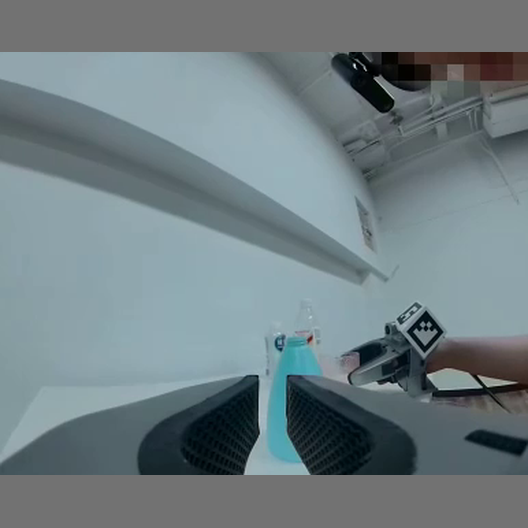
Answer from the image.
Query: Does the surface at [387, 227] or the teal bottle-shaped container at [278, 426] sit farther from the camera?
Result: the surface at [387, 227]
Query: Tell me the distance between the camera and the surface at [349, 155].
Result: 244.3 cm
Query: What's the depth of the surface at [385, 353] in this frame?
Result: 30.2 cm
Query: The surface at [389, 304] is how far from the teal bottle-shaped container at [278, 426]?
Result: 259.1 cm
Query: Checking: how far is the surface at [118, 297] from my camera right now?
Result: 53.8 cm
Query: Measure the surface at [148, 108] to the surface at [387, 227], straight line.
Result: 282.4 cm
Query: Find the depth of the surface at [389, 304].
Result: 225.9 cm
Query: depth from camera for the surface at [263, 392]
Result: 45.0 cm
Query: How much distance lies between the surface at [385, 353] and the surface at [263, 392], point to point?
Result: 30.3 cm
